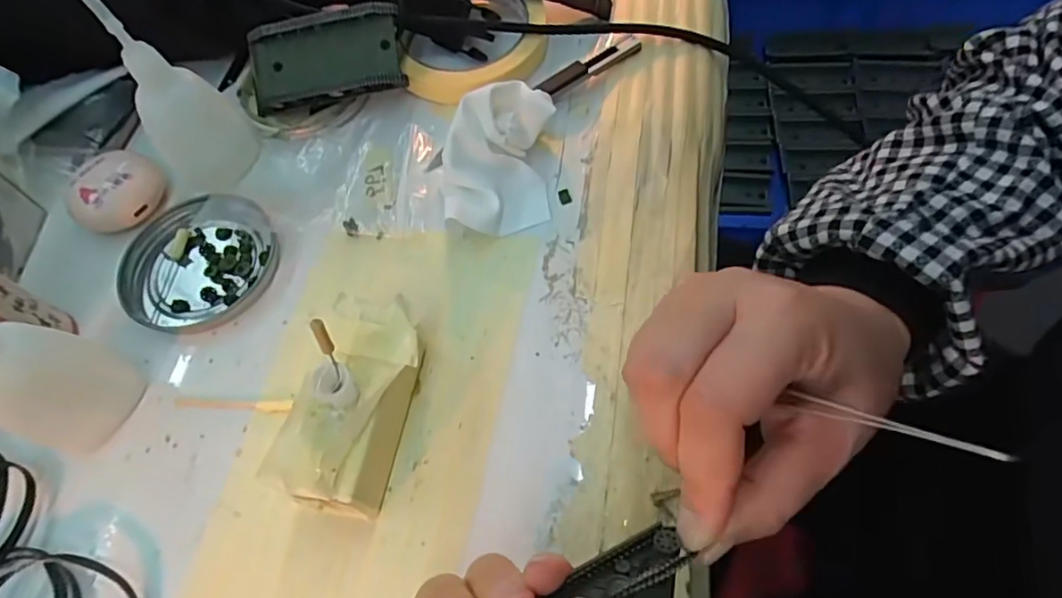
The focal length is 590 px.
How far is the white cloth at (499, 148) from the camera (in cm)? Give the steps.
Edges: (497, 82), (497, 235)
True size ~ 7.9 cm
Size in pixels = 235 - 82 = 153 px
Distance from the camera = focal length * true size / size in pixels = 590 * 7.9 / 153 = 30.5 cm
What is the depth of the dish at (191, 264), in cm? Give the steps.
Edges: (118, 266), (278, 265)
True size ~ 8.3 cm
Size in pixels = sqrt((278 - 118)**2 + (266 - 265)**2) = 160 px
Distance from the camera = focal length * true size / size in pixels = 590 * 8.3 / 160 = 30.6 cm
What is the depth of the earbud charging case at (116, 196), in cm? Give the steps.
Edges: (67, 191), (166, 190)
True size ~ 5.4 cm
Size in pixels = sqrt((166 - 67)**2 + (191 - 190)**2) = 99 px
Distance from the camera = focal length * true size / size in pixels = 590 * 5.4 / 99 = 32.2 cm
